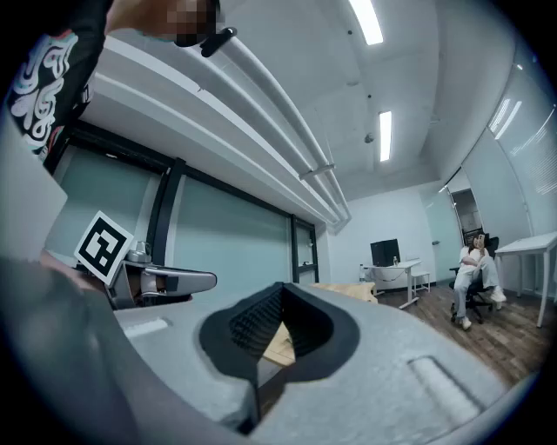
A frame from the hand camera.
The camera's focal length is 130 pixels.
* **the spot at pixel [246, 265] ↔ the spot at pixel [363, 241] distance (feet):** 10.1
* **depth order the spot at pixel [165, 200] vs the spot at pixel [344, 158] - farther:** spot at pixel [344, 158]
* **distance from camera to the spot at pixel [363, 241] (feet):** 10.2
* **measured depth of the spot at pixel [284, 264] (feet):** 6.1
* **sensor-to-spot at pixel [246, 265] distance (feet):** 4.3
